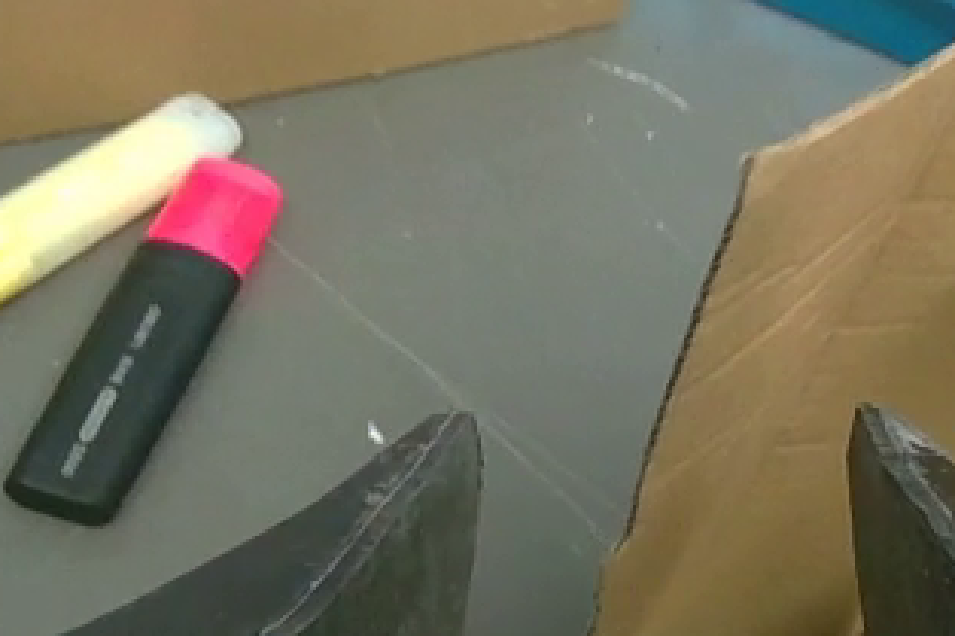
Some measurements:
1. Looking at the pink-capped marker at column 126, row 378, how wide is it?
about 2.7 centimeters
